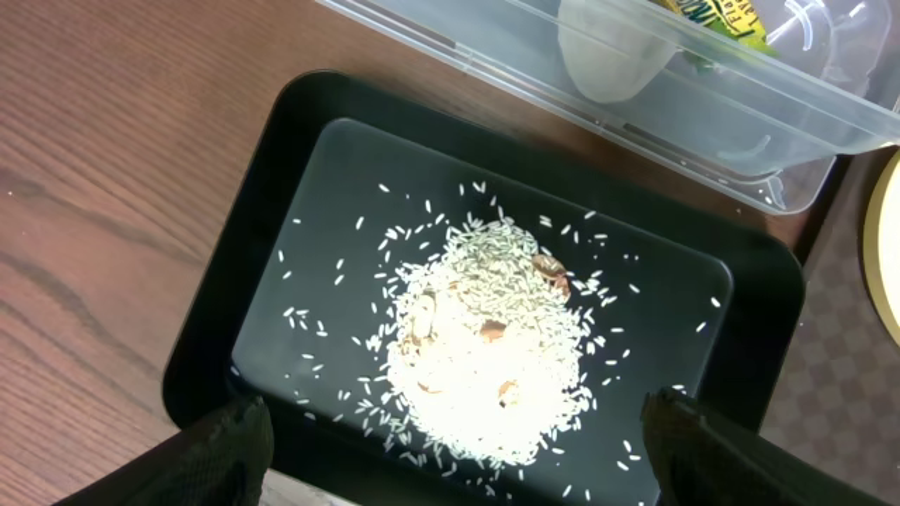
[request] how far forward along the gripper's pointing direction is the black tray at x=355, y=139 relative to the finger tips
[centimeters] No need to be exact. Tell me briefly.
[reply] Something like 19 cm.
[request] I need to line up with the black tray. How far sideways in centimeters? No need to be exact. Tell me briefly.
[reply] About 5 cm to the left, I think.
